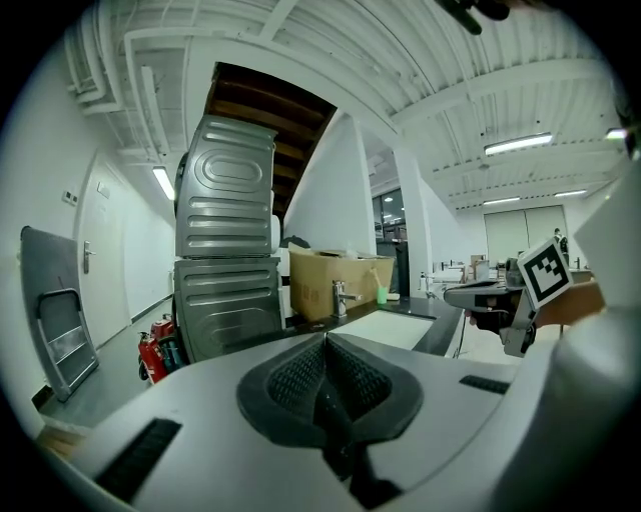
What's the z-distance of the point at (x=297, y=179) from the camera (feet)? Leave out the unit.

6.2

How far is it from the point at (x=415, y=311) over to the point at (x=283, y=214) (feet)? Leave out the unit.

7.4

I'd like to know which is nearer the camera: the point at (x=415, y=311) or the point at (x=283, y=214).

point at (x=415, y=311)

distance from camera to the point at (x=209, y=242) (feet)? Leave out the unit.

2.0

Of the point at (x=415, y=208) and the point at (x=284, y=202), which has the smaller depth?

point at (x=415, y=208)

How long would a straight line from the point at (x=209, y=242) to the point at (x=427, y=134) be (feet)? Leave out the unit.

9.5

What's the depth of the point at (x=427, y=134) in this frame (feet)? Leave out the unit.

5.2

